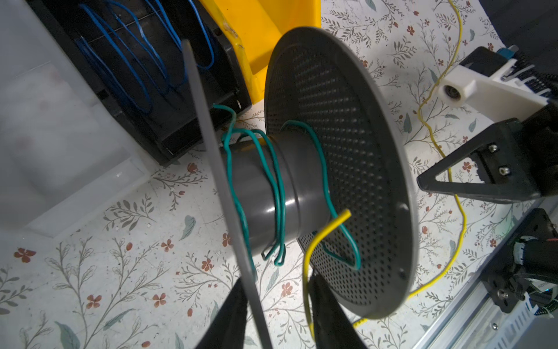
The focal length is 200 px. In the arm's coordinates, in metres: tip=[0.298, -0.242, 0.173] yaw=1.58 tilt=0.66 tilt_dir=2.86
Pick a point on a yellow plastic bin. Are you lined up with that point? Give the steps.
Yellow plastic bin: at (252, 22)
Spot straight below the gripper: (249, 240)
Error right in the image ≈ -0.002 m
Error up in the image ≈ 0.283 m
Image right, in the arm's axes = (cos(yaw), sin(yaw)) = (cos(1.58), sin(1.58)) = (-0.009, 1.000)
Image up, in the arm's axes = (-sin(yaw), cos(yaw)) = (-1.000, -0.009)
Move = error right × image right + error up × image up = -0.002 × (-0.009, 1.000) + 0.283 × (-1.000, -0.009) = (-0.283, -0.005) m
New position = tip + move = (0.298, -0.242) + (-0.283, -0.005) = (0.015, -0.247) m
Distance to move = √((-0.283)² + (-0.005)²) = 0.283 m
Lined up (within 0.02 m)? 0.283 ≥ 0.02, so no
